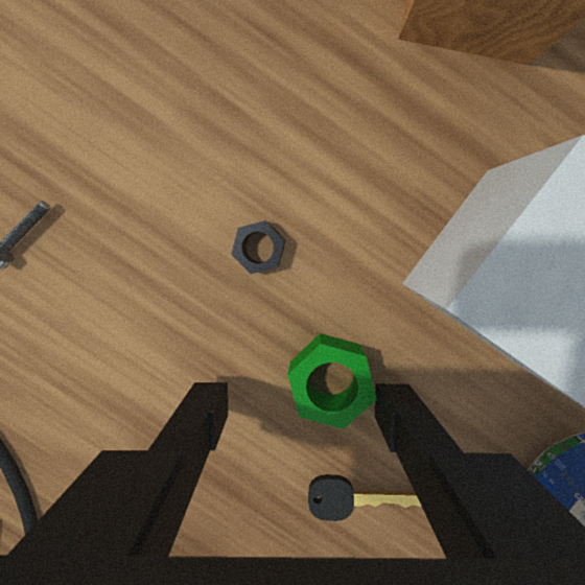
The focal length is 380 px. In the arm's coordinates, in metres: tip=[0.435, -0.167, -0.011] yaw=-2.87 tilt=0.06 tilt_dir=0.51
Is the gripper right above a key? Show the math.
Key: at (346, 498)
Where the gripper would land: (302, 390)
Gap right in the image ≈ 0.021 m
Gap up in the image ≈ -0.049 m
Image right, in the arm's axes = (cos(yaw), sin(yaw)) = (cos(-2.87), sin(-2.87)) = (-0.963, -0.268)
Image up, in the arm's axes = (-sin(yaw), cos(yaw)) = (0.268, -0.963)
Move = gap right × image right + gap up × image up = 0.021 × (-0.963, -0.268) + (-0.049) × (0.268, -0.963) = (-0.033, 0.042) m
New position = tip + move = (0.435, -0.167) + (-0.033, 0.042) = (0.402, -0.125) m
Length of the move = √((-0.033)² + 0.042²) = 0.053 m
Lined up (within 0.02 m)? 0.053 ≥ 0.02, so no
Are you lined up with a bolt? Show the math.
Bolt: at (21, 232)
Where the gripper would land: (302, 390)
Gap right in the image ≈ -0.119 m
Gap up in the image ≈ 0.069 m
Image right, in the arm's axes = (cos(yaw), sin(yaw)) = (cos(-2.87), sin(-2.87)) = (-0.963, -0.268)
Image up, in the arm's axes = (-sin(yaw), cos(yaw)) = (0.268, -0.963)
Move = gap right × image right + gap up × image up = -0.119 × (-0.963, -0.268) + 0.069 × (0.268, -0.963) = (0.133, -0.035) m
New position = tip + move = (0.435, -0.167) + (0.133, -0.035) = (0.568, -0.202) m
Length of the move = √(0.133² + (-0.035)²) = 0.138 m
Lined up (within 0.02 m)? 0.138 ≥ 0.02, so no
